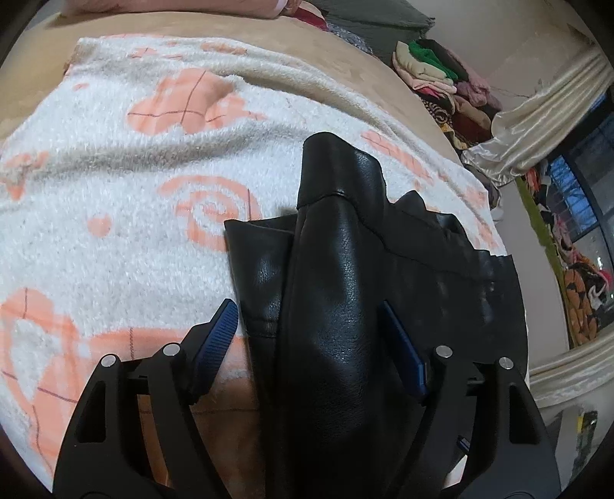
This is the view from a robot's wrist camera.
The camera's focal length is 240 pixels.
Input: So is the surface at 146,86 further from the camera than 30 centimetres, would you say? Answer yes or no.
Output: no
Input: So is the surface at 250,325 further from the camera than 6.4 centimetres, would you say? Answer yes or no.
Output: yes
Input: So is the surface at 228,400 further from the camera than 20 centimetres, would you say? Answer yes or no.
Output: no
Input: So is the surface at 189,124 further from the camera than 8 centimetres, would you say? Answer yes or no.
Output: yes
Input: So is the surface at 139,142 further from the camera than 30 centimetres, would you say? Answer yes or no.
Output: no
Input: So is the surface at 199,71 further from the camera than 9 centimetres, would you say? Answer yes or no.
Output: yes
